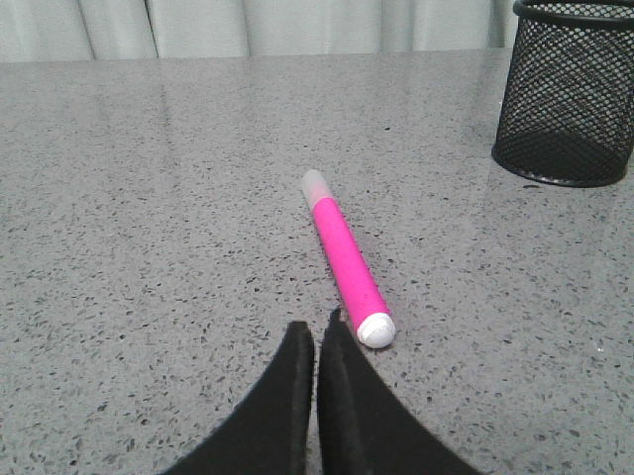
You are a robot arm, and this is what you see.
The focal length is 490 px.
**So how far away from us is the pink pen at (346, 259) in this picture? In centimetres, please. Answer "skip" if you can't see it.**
21.4

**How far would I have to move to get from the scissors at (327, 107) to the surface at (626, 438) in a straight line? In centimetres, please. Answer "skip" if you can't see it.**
skip

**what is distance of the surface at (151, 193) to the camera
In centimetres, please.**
29.8

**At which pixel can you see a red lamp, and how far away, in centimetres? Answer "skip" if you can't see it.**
skip

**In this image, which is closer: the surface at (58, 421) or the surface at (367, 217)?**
surface at (58, 421)

